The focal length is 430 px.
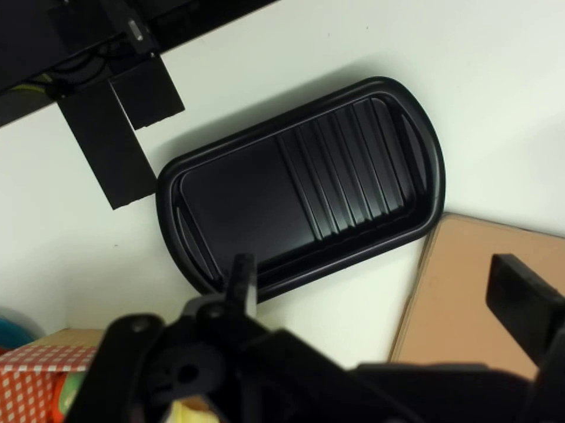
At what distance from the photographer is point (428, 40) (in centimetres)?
38.5

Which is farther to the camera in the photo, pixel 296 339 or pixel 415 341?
pixel 415 341

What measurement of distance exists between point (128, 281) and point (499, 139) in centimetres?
38.1

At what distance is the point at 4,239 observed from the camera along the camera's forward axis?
1.323 ft

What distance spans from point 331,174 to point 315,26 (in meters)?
0.13

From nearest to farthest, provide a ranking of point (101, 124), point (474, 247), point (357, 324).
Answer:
point (101, 124) < point (474, 247) < point (357, 324)

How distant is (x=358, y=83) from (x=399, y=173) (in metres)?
0.10

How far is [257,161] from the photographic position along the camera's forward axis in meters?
0.40

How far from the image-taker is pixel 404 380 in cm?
9.2

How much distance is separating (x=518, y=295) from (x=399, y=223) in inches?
10.82

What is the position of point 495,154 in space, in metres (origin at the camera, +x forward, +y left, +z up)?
(0.412, -0.205, 0.054)

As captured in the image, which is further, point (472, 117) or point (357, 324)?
point (357, 324)

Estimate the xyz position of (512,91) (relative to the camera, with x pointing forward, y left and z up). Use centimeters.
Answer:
(39.9, -21.3, 11.2)

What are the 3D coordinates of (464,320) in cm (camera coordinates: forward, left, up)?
(43.5, -18.5, -11.1)

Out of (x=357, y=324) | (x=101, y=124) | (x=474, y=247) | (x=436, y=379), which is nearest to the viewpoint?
(x=436, y=379)

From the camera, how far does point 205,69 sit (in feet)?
1.25

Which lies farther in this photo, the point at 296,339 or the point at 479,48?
the point at 479,48

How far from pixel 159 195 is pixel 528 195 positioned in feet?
1.15

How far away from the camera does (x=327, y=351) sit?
451 millimetres

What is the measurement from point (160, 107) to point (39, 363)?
0.752 ft

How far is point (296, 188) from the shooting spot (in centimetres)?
40.6

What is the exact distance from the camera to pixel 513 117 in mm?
405

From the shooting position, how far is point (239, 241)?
0.41 metres
